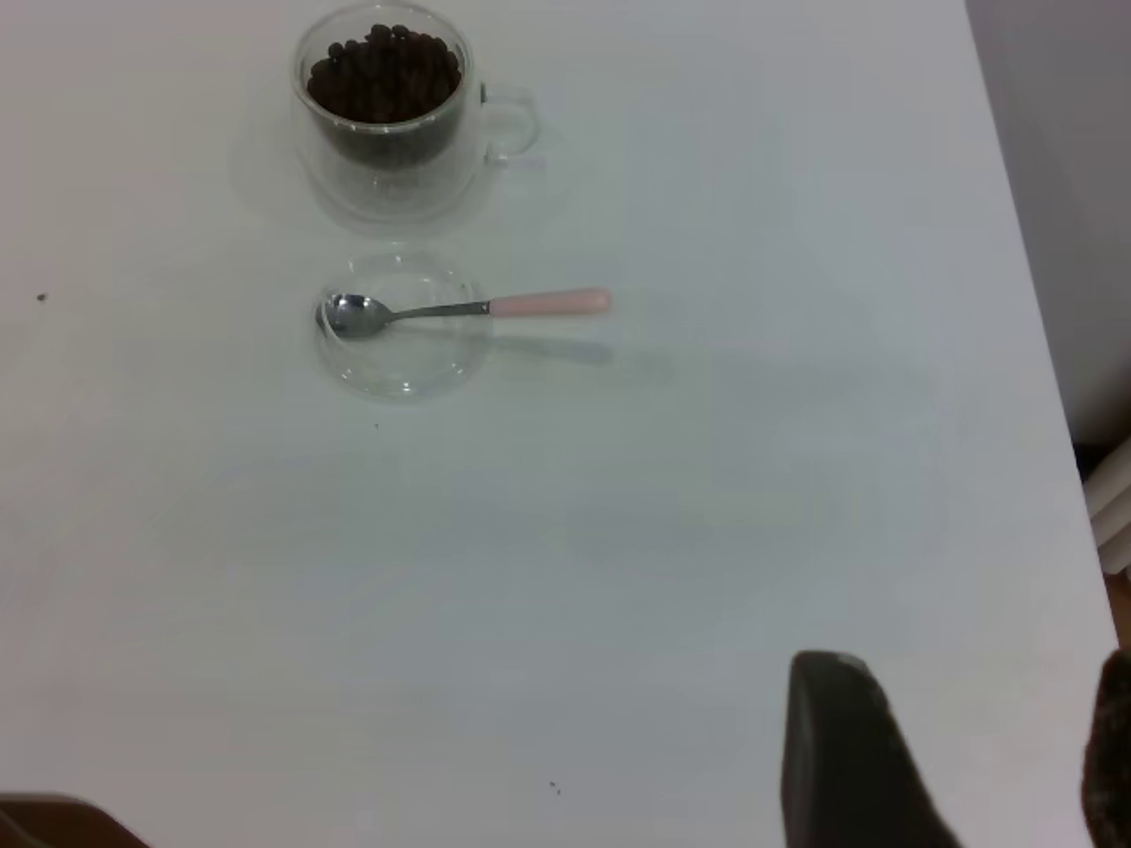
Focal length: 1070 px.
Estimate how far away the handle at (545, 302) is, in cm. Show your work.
Real span ~ 6.1 cm
Opposite edges: (490, 305), (610, 300)
Span in the image = sqrt((610 - 490)**2 + (305 - 300)**2) = 120 px
Distance from the camera = focal length * real span / span in the image = 1070 * 6.1 / 120 = 54.4 cm
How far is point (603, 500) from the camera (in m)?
0.495
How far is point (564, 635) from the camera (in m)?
0.465
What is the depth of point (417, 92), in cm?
52.2
